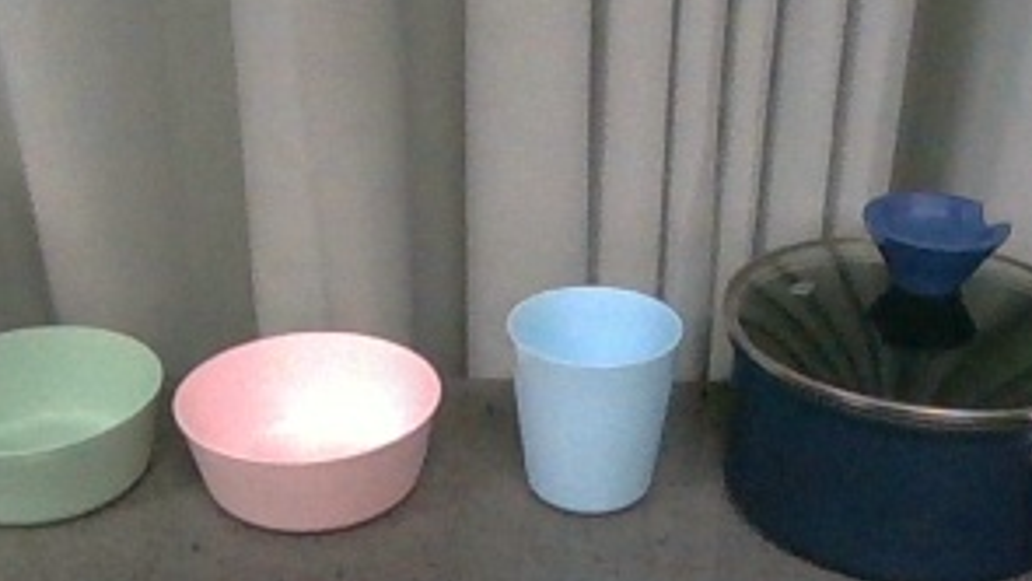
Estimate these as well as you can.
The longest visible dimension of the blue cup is 10.3 cm.
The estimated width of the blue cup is 6.3 cm.
